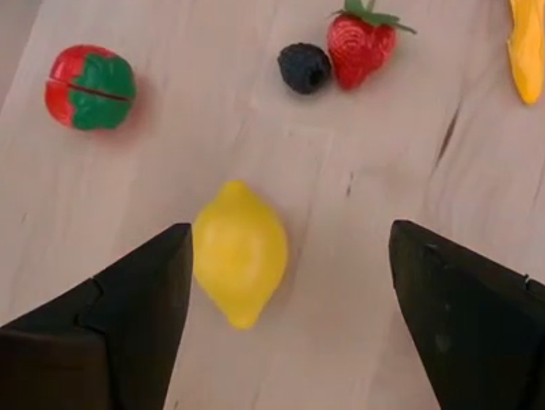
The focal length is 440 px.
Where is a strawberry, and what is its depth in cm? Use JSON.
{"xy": [360, 37], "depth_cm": 20.0}
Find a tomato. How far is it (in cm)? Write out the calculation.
Pixel: (89, 87)
Edge pixels: (48, 78), (135, 99)
Span in pixels = sqrt((135 - 48)^2 + (99 - 78)^2) = 89 px
True span ≈ 4.1 cm
Depth = focal length * true span / span in pixels = 440 * 4.1 / 89 = 20.3 cm
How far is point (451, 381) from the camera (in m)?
0.07
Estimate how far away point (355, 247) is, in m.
0.21
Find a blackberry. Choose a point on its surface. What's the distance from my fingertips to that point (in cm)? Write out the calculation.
Where the fingertips would meet: pixel (282, 245), depth ≈ 11.0 cm
Blackberry: pixel (304, 69), depth ≈ 21.1 cm
Forward = object depth - fingertip depth = 21.1 - 11.0 = 10.1 cm
Right of the fingertips ≈ 2.0 cm
Down from the fingertips ≈ -6.6 cm
Straight-line distance = sqrt(forward^2 + right^2 + down^2) = sqrt(10.1^2 + 2.0^2 + (-6.6)^2) = 12.2 cm
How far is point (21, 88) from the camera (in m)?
0.25
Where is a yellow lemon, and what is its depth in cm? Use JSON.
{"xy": [237, 252], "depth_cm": 18.2}
